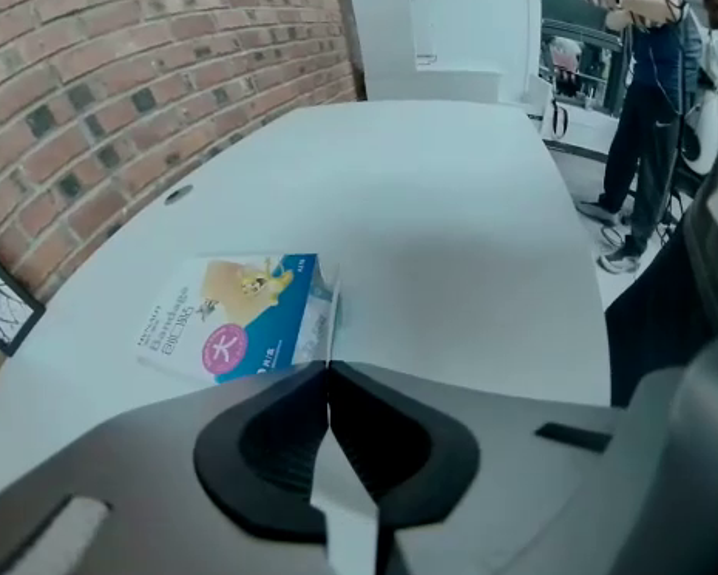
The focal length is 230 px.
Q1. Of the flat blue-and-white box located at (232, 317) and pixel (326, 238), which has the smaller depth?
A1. That would be the flat blue-and-white box located at (232, 317).

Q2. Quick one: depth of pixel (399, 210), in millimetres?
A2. Looks like 224 millimetres.

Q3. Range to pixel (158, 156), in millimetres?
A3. I'd say 304 millimetres.

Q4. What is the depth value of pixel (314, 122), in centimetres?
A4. I'd say 44.5 centimetres.

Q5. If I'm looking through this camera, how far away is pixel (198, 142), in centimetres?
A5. Around 37.1 centimetres.

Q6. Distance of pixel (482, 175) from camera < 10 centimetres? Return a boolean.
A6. False

